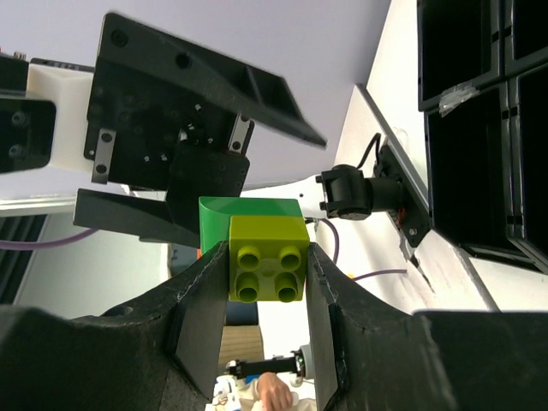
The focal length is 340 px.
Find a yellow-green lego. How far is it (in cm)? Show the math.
Position in the image: (267, 244)
Endpoints: (269, 216), (269, 300)
Size in pixels = 300 - 216 = 84 px
True size ≈ 3.5 cm
Depth = focal length · true size / size in pixels = 340 · 3.5 / 84 = 14.2 cm
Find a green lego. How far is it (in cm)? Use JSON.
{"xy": [217, 210], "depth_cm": 15.2}
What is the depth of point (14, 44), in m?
0.583
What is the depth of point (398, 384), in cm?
3.9
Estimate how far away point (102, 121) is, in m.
0.189
